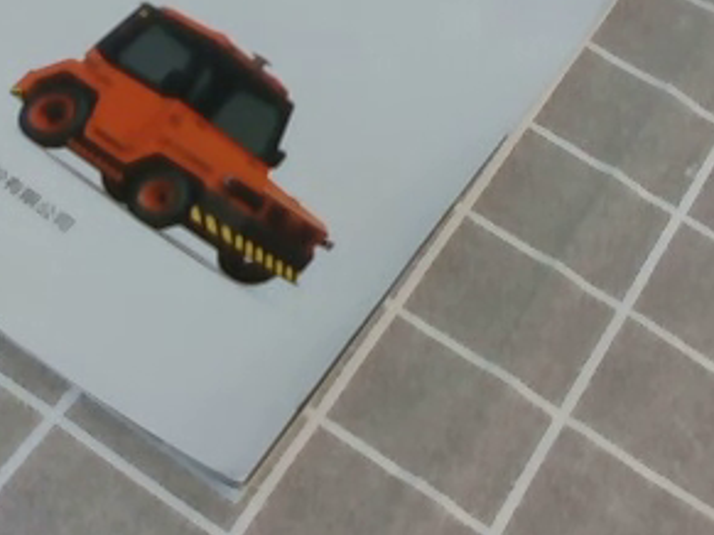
Query: What distance separates the point at column 330, row 175 from the camera?
[A] 80cm
[B] 167cm
[C] 18cm
[D] 38cm
Result: D
Query: i need the depth for the point at column 428, row 25
[A] 42cm
[B] 62cm
[C] 29cm
Result: A
Query: Distance from camera to the point at column 74, row 388: does it exceed 64cm?
[A] No
[B] Yes
Result: A
